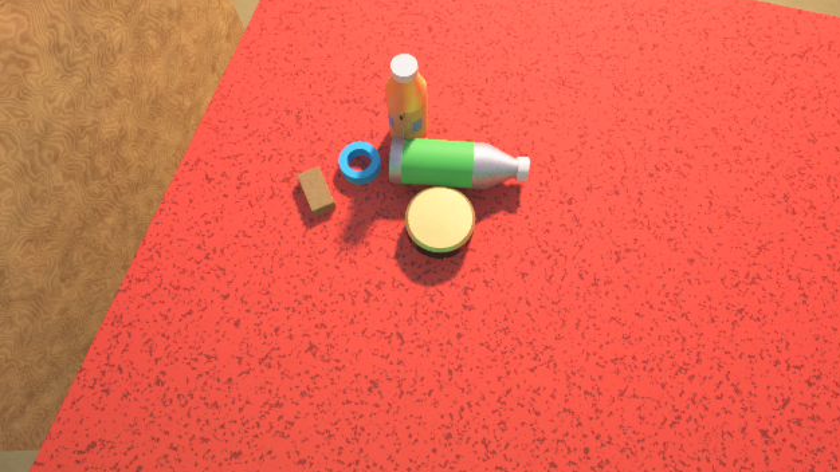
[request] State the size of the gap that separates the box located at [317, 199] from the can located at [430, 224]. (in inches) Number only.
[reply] 3.6
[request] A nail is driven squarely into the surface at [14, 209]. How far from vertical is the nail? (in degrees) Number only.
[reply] 90
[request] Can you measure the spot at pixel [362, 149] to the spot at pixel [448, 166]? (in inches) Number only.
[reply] 4.8
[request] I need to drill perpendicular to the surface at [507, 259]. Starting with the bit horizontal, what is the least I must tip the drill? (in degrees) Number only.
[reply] 90
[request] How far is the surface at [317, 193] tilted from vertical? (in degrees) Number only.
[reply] 90
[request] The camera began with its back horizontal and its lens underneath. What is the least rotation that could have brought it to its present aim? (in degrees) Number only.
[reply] 19
